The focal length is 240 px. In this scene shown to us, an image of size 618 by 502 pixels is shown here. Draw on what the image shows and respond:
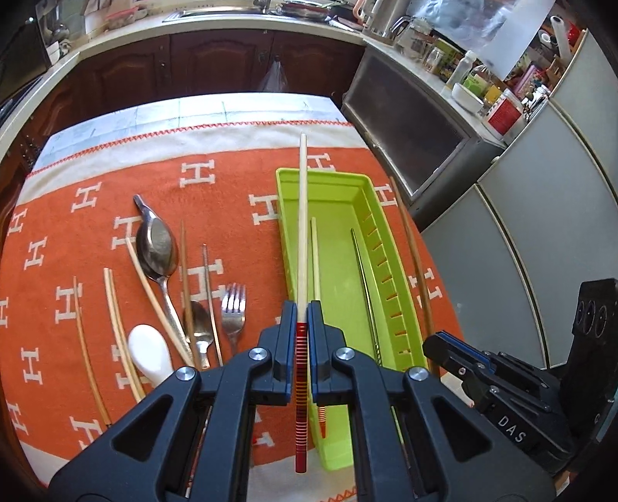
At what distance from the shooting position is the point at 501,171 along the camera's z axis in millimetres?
422

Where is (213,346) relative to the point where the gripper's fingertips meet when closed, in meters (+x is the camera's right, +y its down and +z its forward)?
(-0.081, 0.059, 0.061)

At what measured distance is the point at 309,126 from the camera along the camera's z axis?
0.387 metres

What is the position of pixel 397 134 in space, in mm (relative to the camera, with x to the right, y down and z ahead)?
(327, -374, 716)

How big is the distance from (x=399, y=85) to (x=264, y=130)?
602 mm

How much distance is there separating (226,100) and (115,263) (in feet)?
1.171

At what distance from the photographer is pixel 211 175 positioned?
0.284 meters

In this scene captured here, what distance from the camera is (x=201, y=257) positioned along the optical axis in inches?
9.12

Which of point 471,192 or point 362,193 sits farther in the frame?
point 471,192

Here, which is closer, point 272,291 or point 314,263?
point 272,291

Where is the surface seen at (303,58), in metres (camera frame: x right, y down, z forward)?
(0.002, -0.718, 0.726)

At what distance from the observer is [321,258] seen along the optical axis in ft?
0.862

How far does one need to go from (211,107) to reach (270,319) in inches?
15.00

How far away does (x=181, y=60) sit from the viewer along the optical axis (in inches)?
22.11

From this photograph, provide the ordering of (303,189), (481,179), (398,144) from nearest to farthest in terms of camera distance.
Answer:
(303,189) < (481,179) < (398,144)

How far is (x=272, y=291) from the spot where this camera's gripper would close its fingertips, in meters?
0.108

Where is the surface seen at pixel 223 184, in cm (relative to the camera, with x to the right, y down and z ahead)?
(-9.9, -7.4, 28.2)

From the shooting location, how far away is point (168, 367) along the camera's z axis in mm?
159

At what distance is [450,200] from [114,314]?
84.4 cm

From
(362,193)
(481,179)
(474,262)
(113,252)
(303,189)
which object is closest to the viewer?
(303,189)

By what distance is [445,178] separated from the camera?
59.3 centimetres

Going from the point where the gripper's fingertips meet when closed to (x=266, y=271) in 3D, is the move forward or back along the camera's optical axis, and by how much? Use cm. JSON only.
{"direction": "forward", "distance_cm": 11.2}

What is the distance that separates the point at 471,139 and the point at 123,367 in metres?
0.788

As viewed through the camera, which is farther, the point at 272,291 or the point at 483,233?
the point at 483,233

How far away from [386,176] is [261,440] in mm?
401

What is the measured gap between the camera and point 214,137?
32.0 cm

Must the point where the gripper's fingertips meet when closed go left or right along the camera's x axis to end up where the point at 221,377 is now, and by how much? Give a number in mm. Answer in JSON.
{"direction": "left", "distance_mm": 26}
